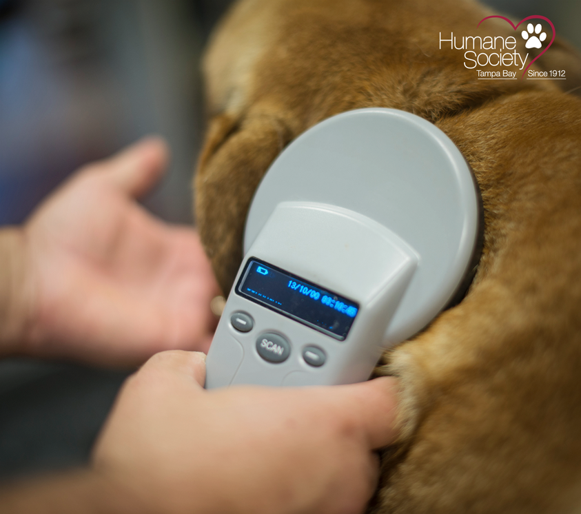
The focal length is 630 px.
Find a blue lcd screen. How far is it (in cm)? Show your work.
Position in the image: (298, 299)
Endpoints: (242, 274), (351, 322)
Size in the image = sqrt((351 - 242)^2 + (322 - 274)^2) = 119 px
True size: about 6.0 cm
Depth = focal length * true size / size in the image = 630 * 6.0 / 119 = 31.8 cm
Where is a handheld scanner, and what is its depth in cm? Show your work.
Position in the image: (348, 251)
Endpoints: (211, 388), (441, 131)
Size in the image = sqrt((441 - 211)^2 + (388 - 131)^2) = 345 px
True size: about 17.5 cm
Depth = focal length * true size / size in the image = 630 * 17.5 / 345 = 32.0 cm
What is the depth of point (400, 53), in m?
0.358
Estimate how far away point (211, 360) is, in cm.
32.4
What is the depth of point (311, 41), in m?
0.383
